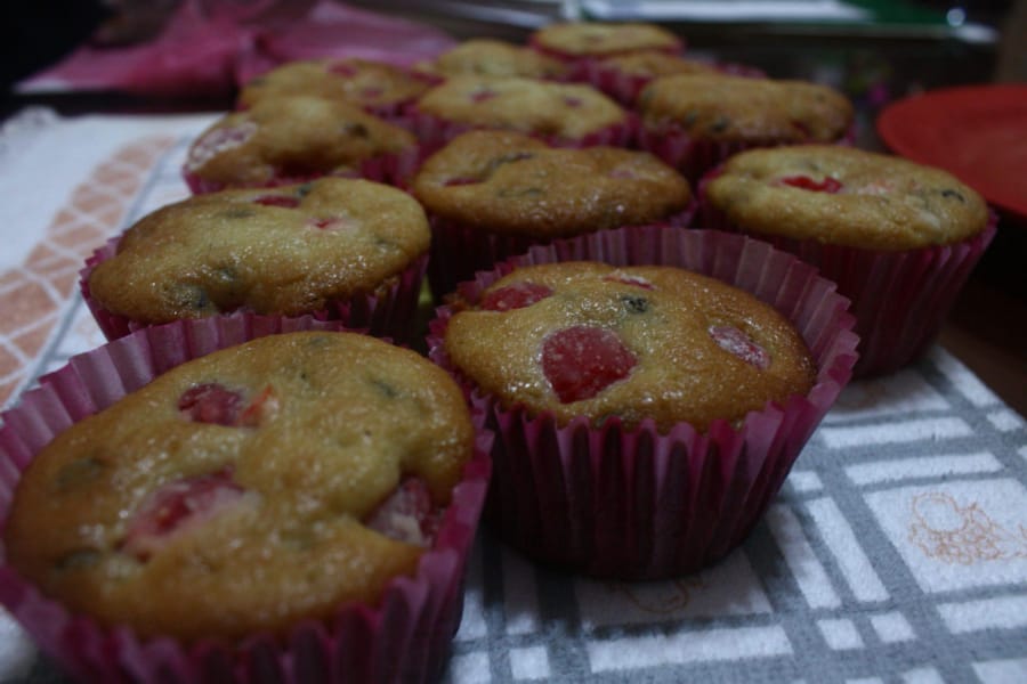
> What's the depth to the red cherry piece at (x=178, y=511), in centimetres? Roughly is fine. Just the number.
15
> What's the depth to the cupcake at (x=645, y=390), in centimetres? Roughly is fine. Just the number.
17
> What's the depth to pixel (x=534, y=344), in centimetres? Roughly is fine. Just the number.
18
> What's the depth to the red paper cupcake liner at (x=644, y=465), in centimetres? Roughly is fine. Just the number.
17
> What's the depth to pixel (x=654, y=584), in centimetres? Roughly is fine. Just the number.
18
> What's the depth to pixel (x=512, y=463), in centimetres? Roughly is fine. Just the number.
18
